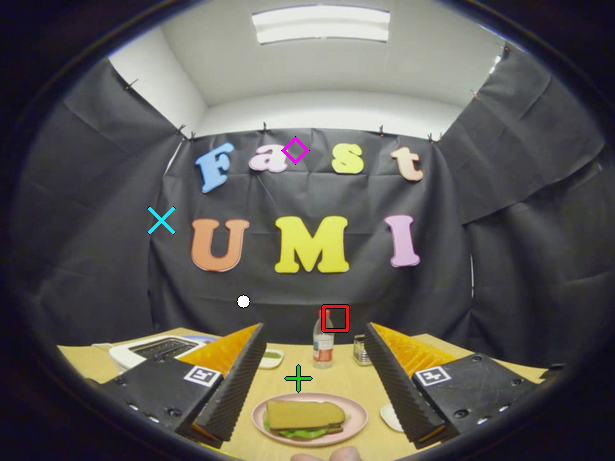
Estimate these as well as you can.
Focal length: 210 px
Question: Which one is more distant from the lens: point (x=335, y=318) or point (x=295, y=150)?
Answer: Point (x=295, y=150)

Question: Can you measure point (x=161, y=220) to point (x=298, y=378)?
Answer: 110.5 cm

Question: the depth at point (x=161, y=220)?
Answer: 96.0 cm

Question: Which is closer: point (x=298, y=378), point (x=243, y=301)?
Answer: Point (x=298, y=378)

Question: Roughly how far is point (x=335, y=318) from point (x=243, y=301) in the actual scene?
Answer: 45.1 cm

